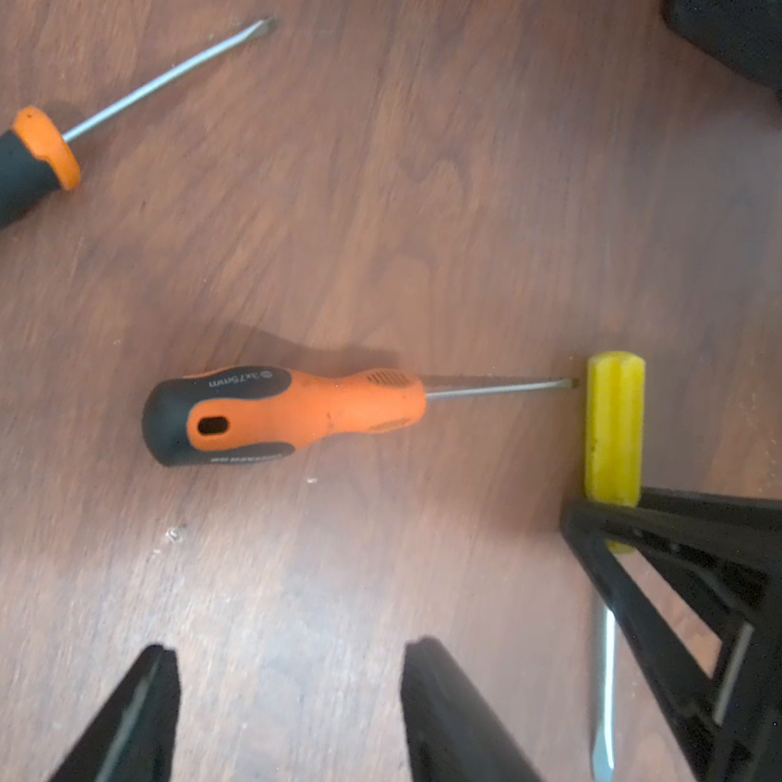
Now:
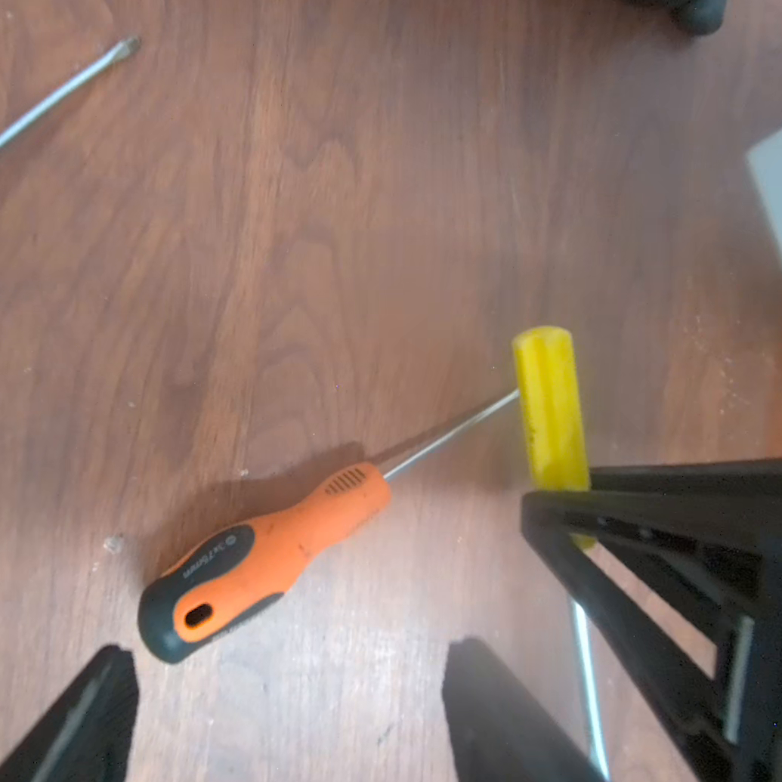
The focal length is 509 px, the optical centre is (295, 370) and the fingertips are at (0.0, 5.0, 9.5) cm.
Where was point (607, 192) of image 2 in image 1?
[692, 258]
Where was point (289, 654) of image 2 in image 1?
[329, 668]
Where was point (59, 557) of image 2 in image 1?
[120, 540]
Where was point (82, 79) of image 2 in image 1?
[217, 51]
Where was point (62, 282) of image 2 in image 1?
[164, 256]
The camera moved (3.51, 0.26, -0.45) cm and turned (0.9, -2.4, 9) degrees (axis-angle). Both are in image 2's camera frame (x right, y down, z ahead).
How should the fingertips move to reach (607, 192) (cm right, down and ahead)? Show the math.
Same point in image 1: (692, 258)
Lens distortion: small
Corrected for the turn = (692, 258) rotated by (-0.9, 2.4, -9) degrees = (703, 199)
Parallax in x = 703 − 607 = 96 px
Pixels from centre = 703 − 295 = 408 px
Depth = (focal length × move right − pixels from centre × move ahead) / parallax = (509 × 3.51 − 408 × (-0.45)) / 96 = (1786.59 − (-183.6)) / 96 = 1970.19 / 96 = 20.5 cm
Right of the camera ≈ 12.6 cm
Down from the camera ≈ -6.8 cm
Offset = (right, down, depth) − fingertips = (12.6, -6.8, 20.5) − (0.0, 5.0, 9.5) = (12.6, -11.8, 11.0) cm
Between the fingers? no
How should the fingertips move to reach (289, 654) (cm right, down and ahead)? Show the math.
Same point in image 1: (329, 668)
Lens distortion: small
Corrected for the turn = (329, 668) rotated by (-0.9, 2.4, -9) degrees = (398, 670)
Parallax in x = 398 − 289 = 109 px
Pixels from centre = 398 − 295 = 103 px
Depth = (focal length × move right − pixels from centre × move ahead) / parallax = (509 × 3.51 − 103 × (-0.45)) / 109 = (1786.59 − (-46.35)) / 109 = 1832.94 / 109 = 16.8 cm
Right of the camera ≈ -0.2 cm
Down from the camera ≈ 8.7 cm
Offset = (right, down, depth) − fingertips = (-0.2, 8.7, 16.8) − (0.0, 5.0, 9.5) = (-0.2, 3.7, 7.3) cm
Between the fingers? no
